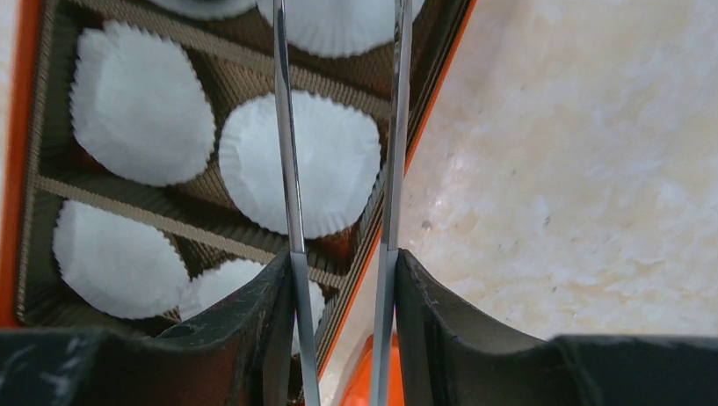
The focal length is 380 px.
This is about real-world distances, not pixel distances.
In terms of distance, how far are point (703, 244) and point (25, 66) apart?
43.5cm

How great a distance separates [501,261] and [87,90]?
292mm

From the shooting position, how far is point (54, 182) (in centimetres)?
21.2

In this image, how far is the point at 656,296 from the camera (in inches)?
11.19

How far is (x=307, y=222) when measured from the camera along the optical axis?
0.829 feet

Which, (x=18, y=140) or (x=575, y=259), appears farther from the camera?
(x=575, y=259)

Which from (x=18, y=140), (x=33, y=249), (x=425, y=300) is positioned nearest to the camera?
(x=425, y=300)

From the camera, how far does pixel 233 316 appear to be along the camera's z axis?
0.269 ft

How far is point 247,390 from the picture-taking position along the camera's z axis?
0.217 feet

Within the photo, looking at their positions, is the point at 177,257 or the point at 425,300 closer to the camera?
the point at 425,300

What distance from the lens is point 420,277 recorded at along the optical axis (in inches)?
4.39

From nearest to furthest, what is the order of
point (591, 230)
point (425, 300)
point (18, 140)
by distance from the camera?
point (425, 300), point (18, 140), point (591, 230)

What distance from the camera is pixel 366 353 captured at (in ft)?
0.990

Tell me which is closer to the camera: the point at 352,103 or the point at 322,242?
the point at 352,103

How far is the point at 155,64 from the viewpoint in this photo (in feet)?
0.747

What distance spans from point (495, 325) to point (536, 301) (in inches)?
9.40

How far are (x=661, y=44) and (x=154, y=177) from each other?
0.329m

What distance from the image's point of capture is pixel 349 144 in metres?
0.241

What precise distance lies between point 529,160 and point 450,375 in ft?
0.745

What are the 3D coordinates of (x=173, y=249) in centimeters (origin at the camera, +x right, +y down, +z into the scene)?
(-12.3, 3.1, 25.1)

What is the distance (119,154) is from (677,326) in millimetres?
424

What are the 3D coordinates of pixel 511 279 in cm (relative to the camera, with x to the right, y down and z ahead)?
(11.3, 5.6, 28.1)

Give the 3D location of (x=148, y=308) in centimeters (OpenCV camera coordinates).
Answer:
(-15.2, 7.7, 27.3)
